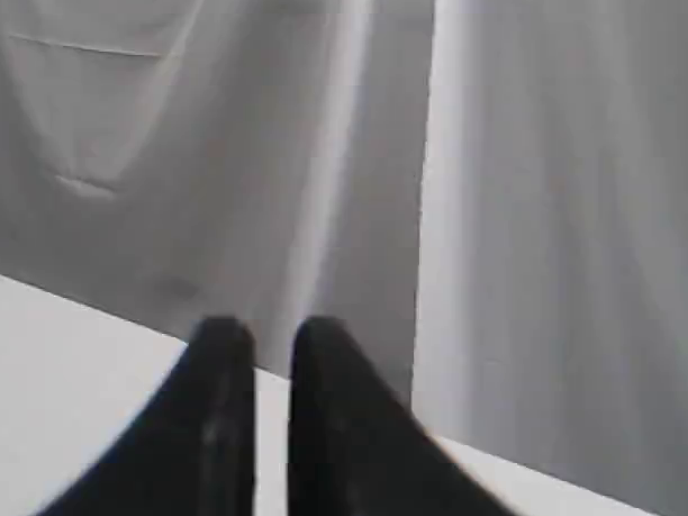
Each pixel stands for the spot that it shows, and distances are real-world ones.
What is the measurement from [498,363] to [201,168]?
16.52 inches

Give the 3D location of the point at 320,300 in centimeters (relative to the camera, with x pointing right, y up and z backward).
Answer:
(-2.7, -4.9, -117.6)

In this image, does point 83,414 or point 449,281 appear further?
point 449,281

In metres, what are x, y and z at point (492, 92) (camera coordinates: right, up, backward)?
(0.148, 0.165, -1.007)

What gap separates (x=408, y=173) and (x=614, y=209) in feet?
0.698

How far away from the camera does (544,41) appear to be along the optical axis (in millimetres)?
967

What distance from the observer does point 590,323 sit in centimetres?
102.3

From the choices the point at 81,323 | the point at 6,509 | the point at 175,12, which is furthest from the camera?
the point at 175,12

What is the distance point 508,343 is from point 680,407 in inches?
6.81

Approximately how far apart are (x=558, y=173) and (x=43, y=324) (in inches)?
19.95

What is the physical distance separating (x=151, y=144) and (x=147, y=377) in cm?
53.4

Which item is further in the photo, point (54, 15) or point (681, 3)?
point (54, 15)

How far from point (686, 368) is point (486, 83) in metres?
0.329

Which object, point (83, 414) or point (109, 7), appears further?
point (109, 7)

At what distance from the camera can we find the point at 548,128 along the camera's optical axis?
0.990m

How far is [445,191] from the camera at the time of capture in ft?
3.490

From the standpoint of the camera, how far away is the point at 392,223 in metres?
1.100

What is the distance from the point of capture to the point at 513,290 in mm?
1058

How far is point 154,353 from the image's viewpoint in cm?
82.3

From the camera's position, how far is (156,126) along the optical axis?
1.242 meters

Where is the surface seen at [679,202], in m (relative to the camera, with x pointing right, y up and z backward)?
(0.305, 0.052, -0.949)

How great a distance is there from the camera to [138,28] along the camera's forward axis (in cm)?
121.8

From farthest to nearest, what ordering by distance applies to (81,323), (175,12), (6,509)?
1. (175,12)
2. (81,323)
3. (6,509)
